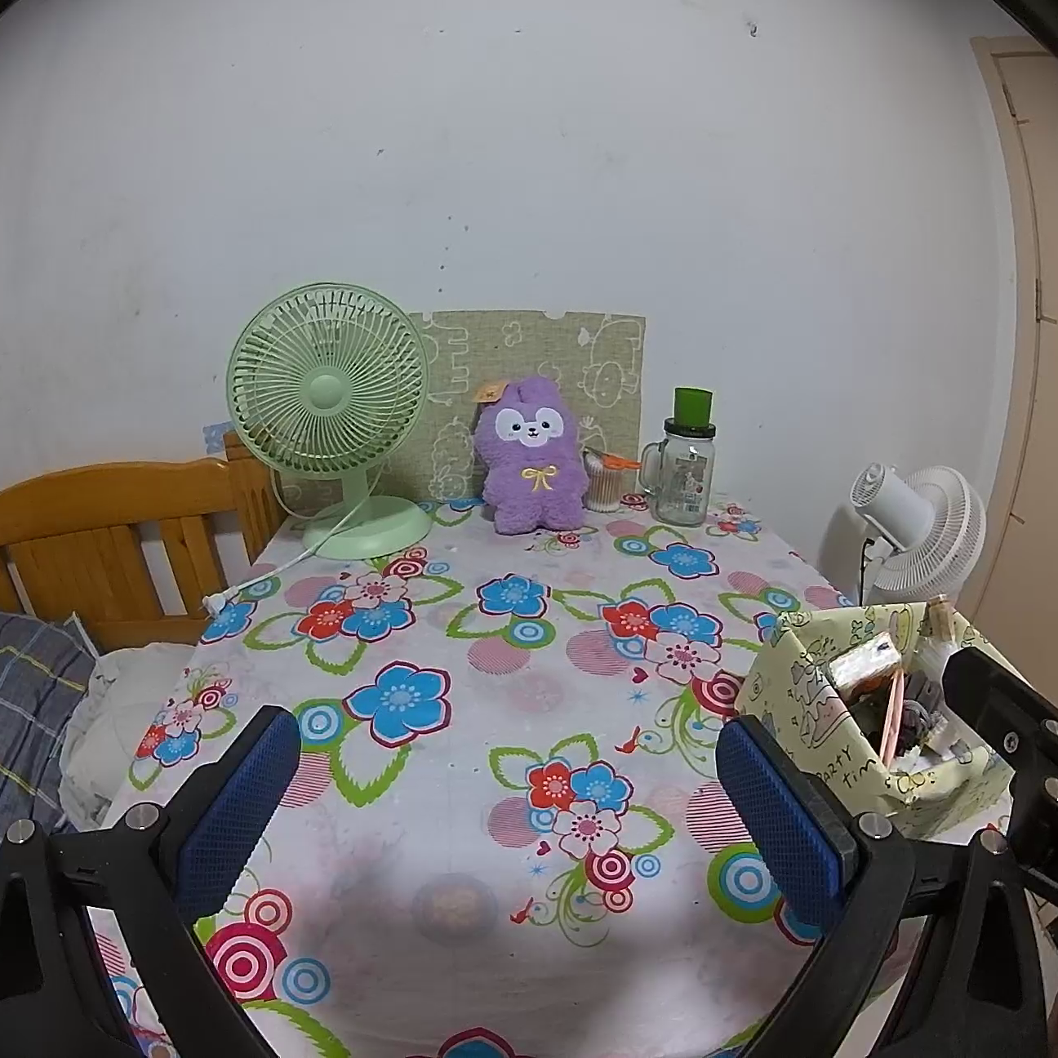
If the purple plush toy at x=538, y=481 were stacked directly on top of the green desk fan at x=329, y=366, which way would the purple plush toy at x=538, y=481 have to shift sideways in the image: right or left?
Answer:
left
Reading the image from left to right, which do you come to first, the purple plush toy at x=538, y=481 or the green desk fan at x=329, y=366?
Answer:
the green desk fan
